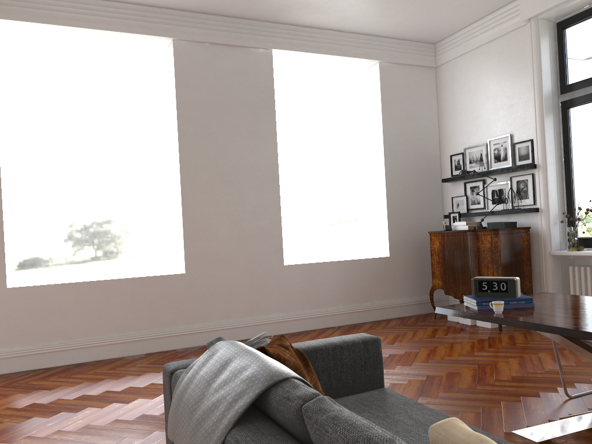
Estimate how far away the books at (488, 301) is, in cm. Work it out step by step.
Edges: (463, 301), (532, 301)
Real size ≈ 43.6 cm
Size in the image = 532 − 463 = 69 px
Focal length ≈ 510 px
Depth = focal length × real size / size in the image = 510 × 43.6 / 69 = 322.3 cm
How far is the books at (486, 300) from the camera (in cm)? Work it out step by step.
Edges: (463, 299), (532, 299)
Real size ≈ 43.9 cm
Size in the image = 532 − 463 = 69 px
Depth = focal length × real size / size in the image = 510 × 43.9 / 69 = 324.5 cm
